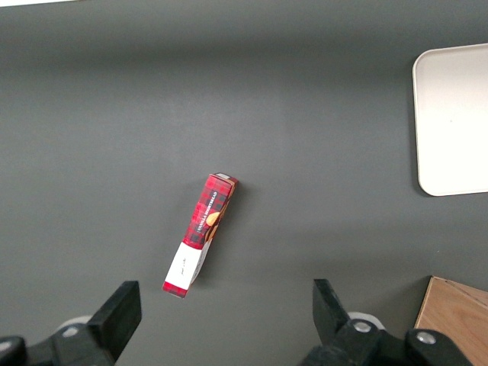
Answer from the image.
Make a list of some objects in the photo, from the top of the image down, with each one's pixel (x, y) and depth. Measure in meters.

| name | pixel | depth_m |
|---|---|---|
| white tray | [451, 85] | 0.538 |
| red plaid box | [212, 204] | 0.480 |
| wooden block | [457, 310] | 0.482 |

